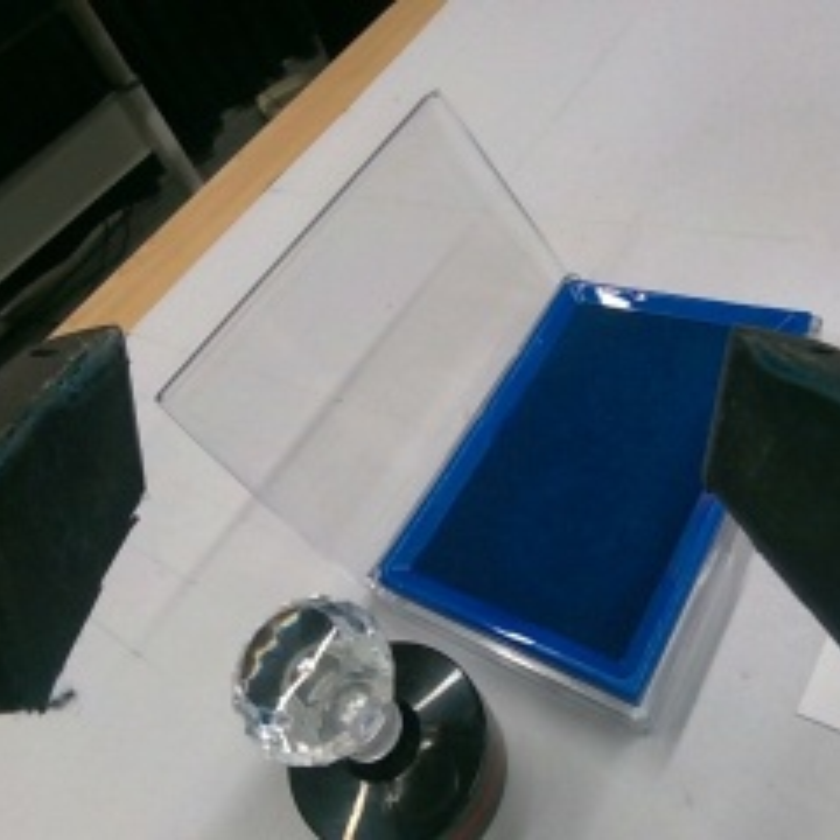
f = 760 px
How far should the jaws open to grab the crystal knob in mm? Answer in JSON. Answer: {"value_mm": 32}
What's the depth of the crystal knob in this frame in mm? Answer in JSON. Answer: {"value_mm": 150}
